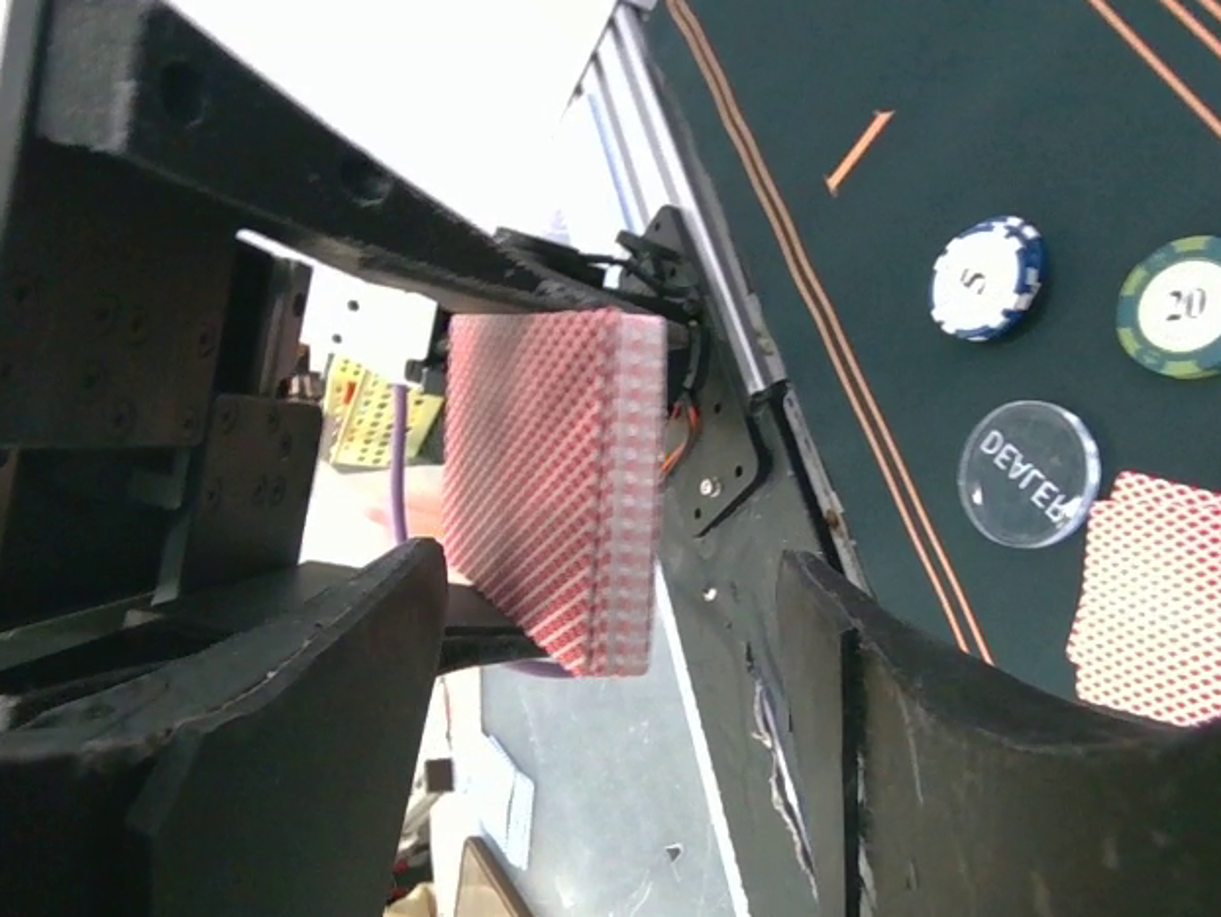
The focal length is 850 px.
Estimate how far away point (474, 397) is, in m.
0.194
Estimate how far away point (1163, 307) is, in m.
0.247
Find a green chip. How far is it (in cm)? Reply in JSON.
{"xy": [1196, 297], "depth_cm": 23.8}
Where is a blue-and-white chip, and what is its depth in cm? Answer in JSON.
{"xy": [988, 268], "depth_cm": 29.5}
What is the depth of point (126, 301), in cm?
12.6
